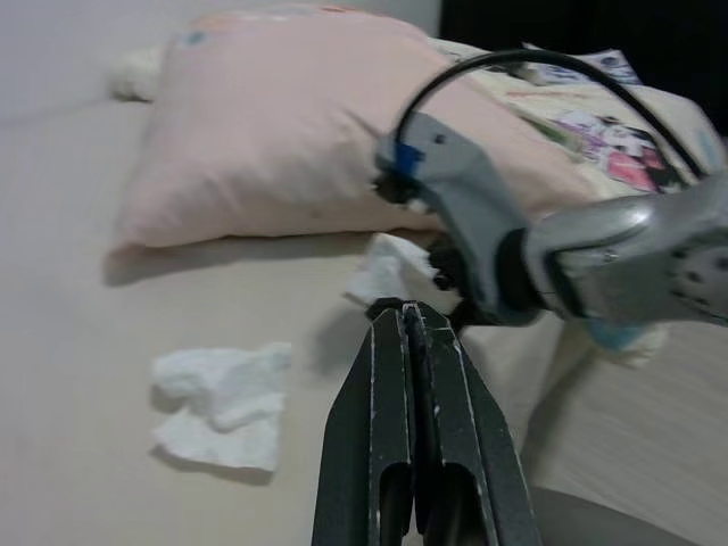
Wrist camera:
<question>How far is point (178, 238) from where the picture was taken? Give it in inches. Format: JSON</question>
<answer>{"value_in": 13.8}</answer>
<question>Can you tell how far point (635, 263) is from the camera? Give it in inches. Format: JSON</question>
<answer>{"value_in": 7.8}</answer>
<question>Judging from the image, how far is point (491, 206) from point (178, 238)? Give it in inches. Format: JSON</question>
<answer>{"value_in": 9.1}</answer>
<question>Along the viewing direction, how far away is point (491, 206)? Give it in inches. Format: JSON</question>
<answer>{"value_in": 9.6}</answer>
<question>What is the depth value of point (108, 54)? Give it in inches. Format: JSON</question>
<answer>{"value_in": 32.4}</answer>
<question>Estimate how far from the lens point (552, 274) is. Give it in inches. Format: JSON</question>
<answer>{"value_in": 8.8}</answer>
<question>Measure how far point (108, 54) and point (552, 274) are from each other. Give it in inches. Format: JSON</question>
<answer>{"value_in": 35.3}</answer>
